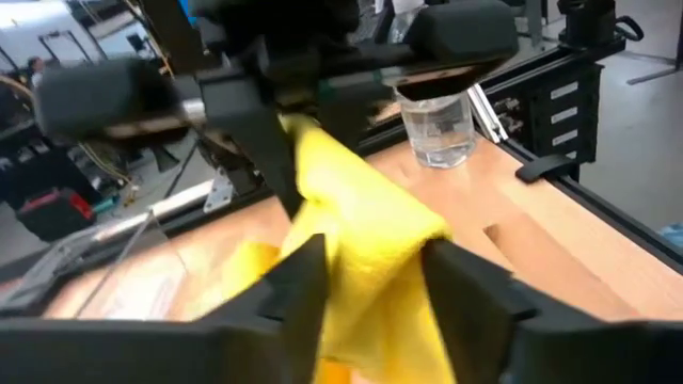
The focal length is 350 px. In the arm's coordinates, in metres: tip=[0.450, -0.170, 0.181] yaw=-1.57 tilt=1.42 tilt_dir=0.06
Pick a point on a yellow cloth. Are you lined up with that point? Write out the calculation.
Yellow cloth: pixel (380, 339)
Going straight down, the gripper lands at: (376, 256)
Gap right in the image ≈ -0.009 m
Gap up in the image ≈ -0.006 m
Image right, in the arm's axes = (cos(yaw), sin(yaw)) = (cos(-1.57), sin(-1.57)) = (0.001, -1.000)
Image up, in the arm's axes = (-sin(yaw), cos(yaw)) = (1.000, 0.001)
Move = gap right × image right + gap up × image up = -0.009 × (0.001, -1.000) + (-0.006) × (1.000, 0.001) = (-0.006, 0.009) m
Goal = tip + move = (0.450, -0.170) + (-0.006, 0.009) = (0.444, -0.161) m
Length of the move = √((-0.006)² + 0.009²) = 0.011 m
Lined up (within 0.02 m)? 0.011 < 0.02, so yes
